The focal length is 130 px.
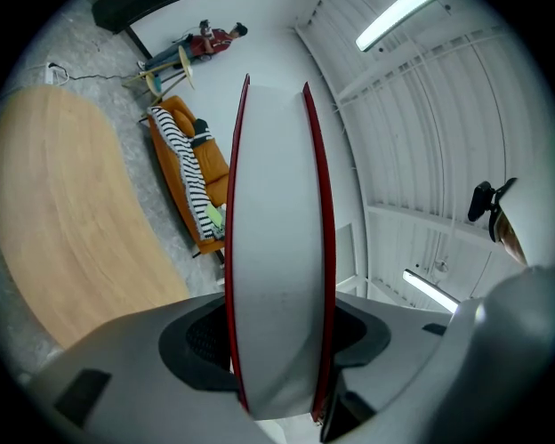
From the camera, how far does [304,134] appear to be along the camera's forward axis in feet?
0.253

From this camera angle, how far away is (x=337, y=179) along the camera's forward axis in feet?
7.196

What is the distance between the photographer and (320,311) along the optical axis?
0.223ft

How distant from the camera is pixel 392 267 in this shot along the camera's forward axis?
240.4 cm

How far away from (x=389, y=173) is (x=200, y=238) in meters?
2.855

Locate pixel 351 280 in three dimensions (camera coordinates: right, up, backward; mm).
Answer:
(1862, -1466, -2967)

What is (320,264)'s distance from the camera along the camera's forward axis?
70mm

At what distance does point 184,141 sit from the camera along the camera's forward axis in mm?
1212

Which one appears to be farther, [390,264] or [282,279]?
[390,264]

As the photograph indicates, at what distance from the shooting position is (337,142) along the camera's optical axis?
80.62 inches

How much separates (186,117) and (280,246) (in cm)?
197.2

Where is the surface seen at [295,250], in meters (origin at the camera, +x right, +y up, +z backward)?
(0.010, -0.015, -0.070)

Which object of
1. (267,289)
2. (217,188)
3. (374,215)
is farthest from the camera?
(374,215)

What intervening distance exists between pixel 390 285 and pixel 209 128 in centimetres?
477.0

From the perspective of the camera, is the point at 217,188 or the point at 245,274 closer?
the point at 245,274

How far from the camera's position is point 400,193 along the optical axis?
1.761 metres

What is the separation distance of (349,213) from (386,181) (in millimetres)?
892
